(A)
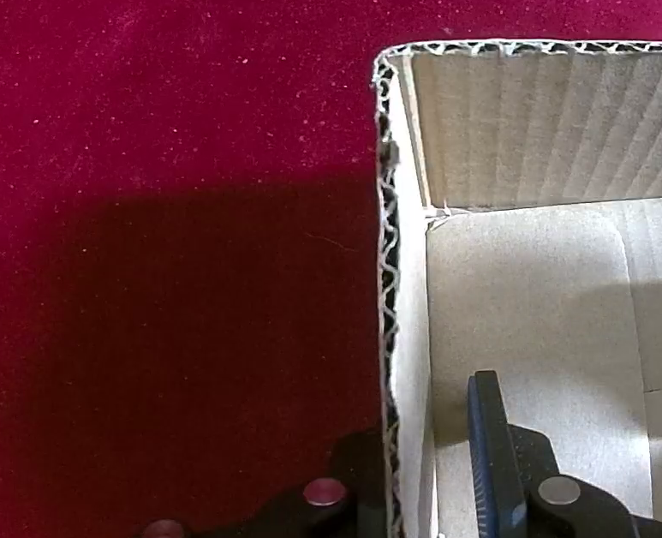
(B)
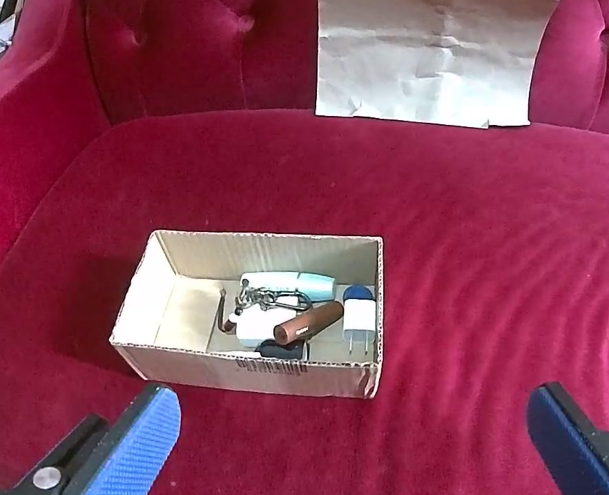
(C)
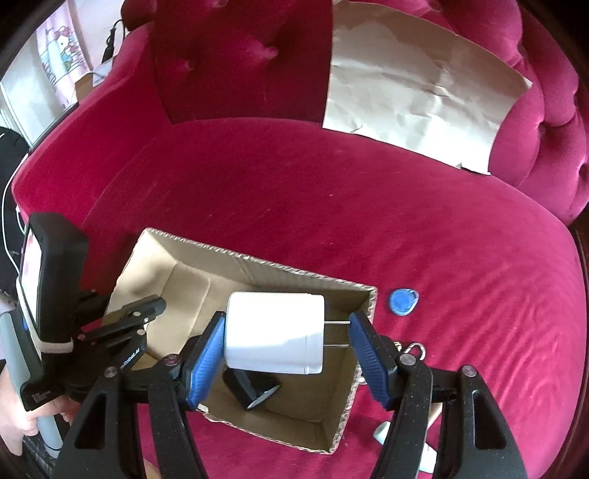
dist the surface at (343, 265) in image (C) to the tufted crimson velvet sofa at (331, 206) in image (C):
2.9 in
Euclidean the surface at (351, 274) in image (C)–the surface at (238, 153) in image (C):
9.6 in
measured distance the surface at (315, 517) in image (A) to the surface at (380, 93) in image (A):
2.7 in
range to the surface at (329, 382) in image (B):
12.1 in
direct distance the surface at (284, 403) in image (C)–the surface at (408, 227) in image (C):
8.9 in
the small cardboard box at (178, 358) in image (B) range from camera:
12.1 in
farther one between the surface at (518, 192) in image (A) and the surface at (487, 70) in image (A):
The surface at (518, 192) in image (A)
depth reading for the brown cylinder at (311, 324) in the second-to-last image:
13.3 in
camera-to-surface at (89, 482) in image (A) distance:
5.7 in
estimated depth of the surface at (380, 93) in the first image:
3.2 in
